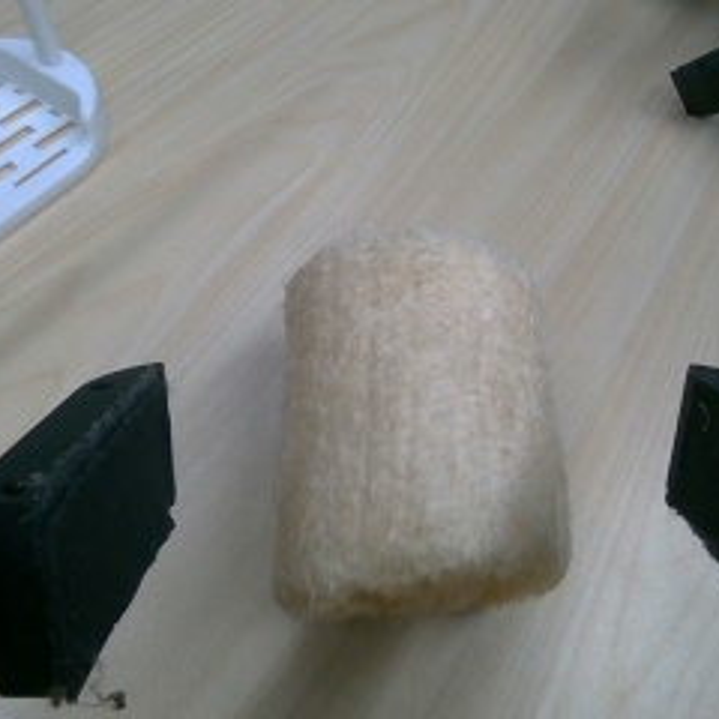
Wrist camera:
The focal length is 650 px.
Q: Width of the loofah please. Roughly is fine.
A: 55 mm
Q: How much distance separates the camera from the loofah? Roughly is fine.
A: 114 mm
